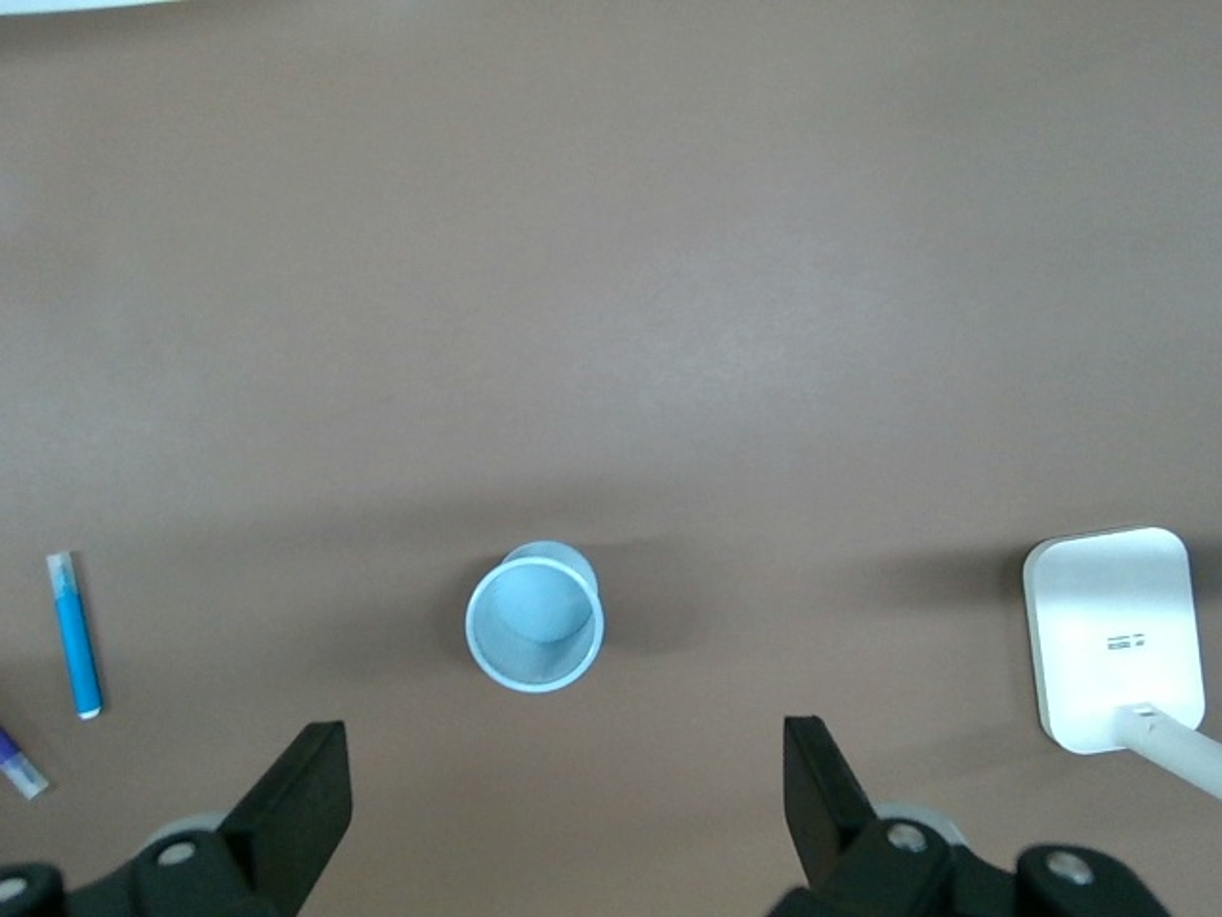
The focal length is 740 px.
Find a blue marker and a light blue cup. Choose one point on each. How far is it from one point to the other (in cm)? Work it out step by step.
Blue marker: at (83, 673), depth: about 57.4 cm
Light blue cup: at (537, 610), depth: about 57.2 cm
Difference in the image plane: about 36.1 cm
Depth difference = 57.4 - 57.2 = 0.2 cm
Straight-line distance = sqrt(difference in the image plane^2 + depth difference^2) = sqrt(36.1^2 + 0.2^2) = 36.1 cm
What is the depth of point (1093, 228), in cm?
55.6
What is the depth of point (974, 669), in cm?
57.9
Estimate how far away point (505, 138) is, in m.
0.556
